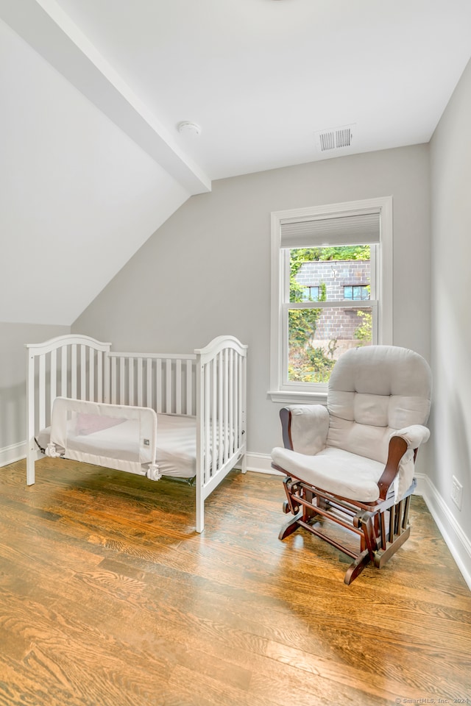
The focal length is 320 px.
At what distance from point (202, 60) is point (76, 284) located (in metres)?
1.97

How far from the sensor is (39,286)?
2.59m

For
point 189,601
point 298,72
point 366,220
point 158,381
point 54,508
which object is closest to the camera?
point 189,601

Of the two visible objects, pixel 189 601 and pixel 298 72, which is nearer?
pixel 189 601

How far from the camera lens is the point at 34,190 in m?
1.96

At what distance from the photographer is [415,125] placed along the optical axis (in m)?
2.05

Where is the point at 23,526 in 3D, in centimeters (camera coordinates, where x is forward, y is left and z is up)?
(180, 119, -97)

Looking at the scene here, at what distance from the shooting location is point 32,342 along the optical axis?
288cm

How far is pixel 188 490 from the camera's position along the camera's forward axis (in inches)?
91.9

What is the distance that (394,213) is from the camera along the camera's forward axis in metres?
2.28

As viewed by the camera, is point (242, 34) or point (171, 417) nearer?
point (242, 34)

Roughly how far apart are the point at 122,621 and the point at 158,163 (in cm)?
266

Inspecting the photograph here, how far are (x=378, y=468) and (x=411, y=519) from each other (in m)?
0.58

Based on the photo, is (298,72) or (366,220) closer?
(298,72)

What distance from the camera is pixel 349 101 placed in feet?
6.11

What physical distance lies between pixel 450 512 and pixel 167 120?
2.81 meters

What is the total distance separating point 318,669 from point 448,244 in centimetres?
205

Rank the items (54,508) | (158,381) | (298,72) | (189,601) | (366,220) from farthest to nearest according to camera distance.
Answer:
1. (158,381)
2. (366,220)
3. (54,508)
4. (298,72)
5. (189,601)

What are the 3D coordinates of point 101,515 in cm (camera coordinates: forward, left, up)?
(195, 81, -98)

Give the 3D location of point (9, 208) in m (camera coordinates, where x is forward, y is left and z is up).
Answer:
(1.93, 1.36, 0.87)

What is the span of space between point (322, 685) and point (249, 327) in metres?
2.07

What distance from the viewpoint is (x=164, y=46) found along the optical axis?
1519mm

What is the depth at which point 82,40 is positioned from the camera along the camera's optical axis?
1.46 meters
